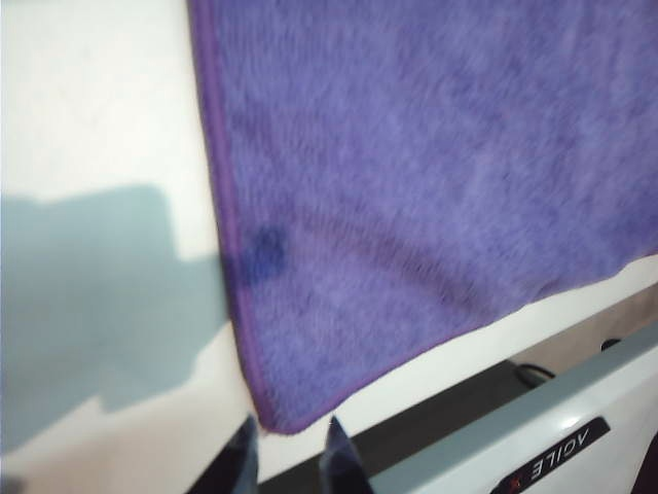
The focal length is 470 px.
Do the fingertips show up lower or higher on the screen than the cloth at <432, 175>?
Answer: Lower.
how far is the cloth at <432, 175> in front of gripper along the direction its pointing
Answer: ~9.3 cm.
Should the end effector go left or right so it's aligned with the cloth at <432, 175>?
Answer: Right.
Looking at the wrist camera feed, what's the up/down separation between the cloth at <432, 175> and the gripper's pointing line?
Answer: 2.2 cm up.
